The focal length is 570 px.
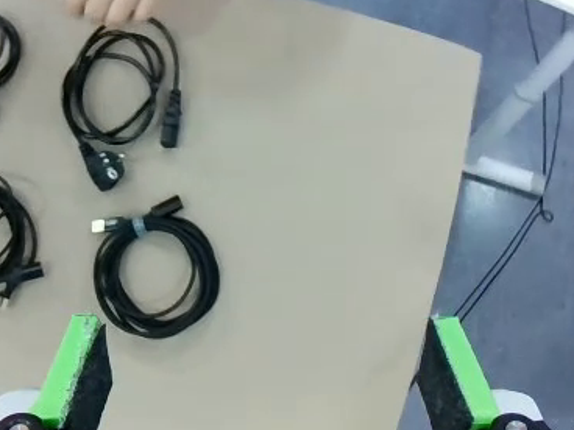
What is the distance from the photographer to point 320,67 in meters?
0.623

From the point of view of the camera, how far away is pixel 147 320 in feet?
1.750

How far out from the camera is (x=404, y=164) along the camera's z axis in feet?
1.966

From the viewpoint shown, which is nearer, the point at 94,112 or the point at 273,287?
the point at 273,287

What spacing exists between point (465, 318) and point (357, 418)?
1017mm

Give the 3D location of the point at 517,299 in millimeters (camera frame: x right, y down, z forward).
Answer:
(637, 239, 1473)

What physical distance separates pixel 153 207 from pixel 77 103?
0.158 meters

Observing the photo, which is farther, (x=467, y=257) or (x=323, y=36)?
(x=467, y=257)

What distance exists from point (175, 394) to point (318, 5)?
465 mm

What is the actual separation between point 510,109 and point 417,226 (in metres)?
0.721

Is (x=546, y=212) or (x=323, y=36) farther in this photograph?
(x=546, y=212)

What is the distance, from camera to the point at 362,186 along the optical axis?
59.1 cm

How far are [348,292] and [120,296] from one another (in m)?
0.226

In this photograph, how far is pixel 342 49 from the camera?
63.0 centimetres

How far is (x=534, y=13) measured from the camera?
1696mm

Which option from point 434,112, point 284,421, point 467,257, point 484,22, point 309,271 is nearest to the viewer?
point 284,421

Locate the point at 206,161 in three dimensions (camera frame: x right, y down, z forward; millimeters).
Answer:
(-84, -56, 590)

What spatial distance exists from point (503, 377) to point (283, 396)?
3.609 ft

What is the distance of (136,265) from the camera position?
0.559m

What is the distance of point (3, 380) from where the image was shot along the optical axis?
1.710ft

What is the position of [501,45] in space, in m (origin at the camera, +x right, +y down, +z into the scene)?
(0.686, -0.525, 1.655)

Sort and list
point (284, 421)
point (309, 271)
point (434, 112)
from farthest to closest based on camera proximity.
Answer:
1. point (434, 112)
2. point (309, 271)
3. point (284, 421)

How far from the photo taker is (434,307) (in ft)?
4.805
